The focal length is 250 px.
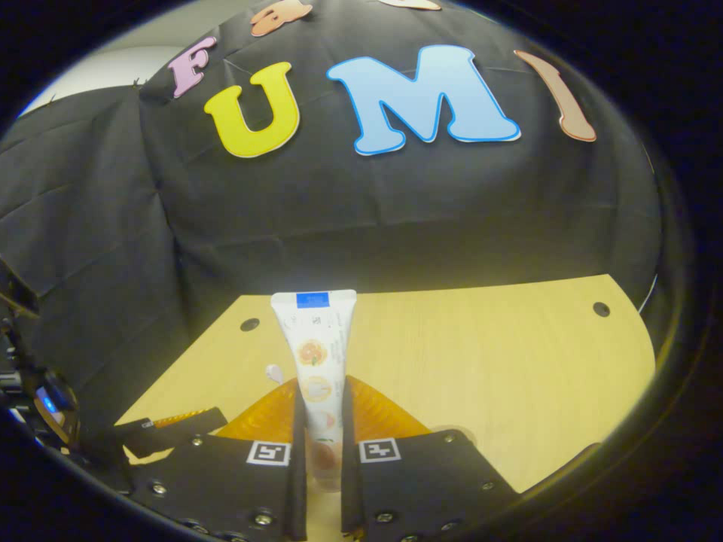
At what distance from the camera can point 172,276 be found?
2.494ft

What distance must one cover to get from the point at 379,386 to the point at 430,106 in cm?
59.7

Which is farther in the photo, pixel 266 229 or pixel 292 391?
pixel 266 229

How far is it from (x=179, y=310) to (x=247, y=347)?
0.594m

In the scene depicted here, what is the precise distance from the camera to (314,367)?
0.109m

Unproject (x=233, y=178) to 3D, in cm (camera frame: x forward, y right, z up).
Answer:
(58.7, -36.2, 31.3)

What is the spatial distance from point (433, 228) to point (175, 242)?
37.80 inches

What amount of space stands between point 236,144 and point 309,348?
70.3 cm

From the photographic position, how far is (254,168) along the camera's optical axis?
56.1 cm

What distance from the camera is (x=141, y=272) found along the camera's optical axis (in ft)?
2.076

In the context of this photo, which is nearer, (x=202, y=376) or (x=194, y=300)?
(x=202, y=376)

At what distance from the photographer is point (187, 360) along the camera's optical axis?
0.417 m

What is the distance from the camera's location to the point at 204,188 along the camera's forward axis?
0.626m

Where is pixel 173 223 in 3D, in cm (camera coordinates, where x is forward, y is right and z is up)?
(73.4, -73.6, 22.5)

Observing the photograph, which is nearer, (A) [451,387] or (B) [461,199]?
(A) [451,387]

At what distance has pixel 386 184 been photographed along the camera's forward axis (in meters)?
0.506

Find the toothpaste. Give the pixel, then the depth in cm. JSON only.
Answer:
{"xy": [315, 354], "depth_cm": 10.9}

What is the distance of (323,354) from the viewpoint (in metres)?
0.110
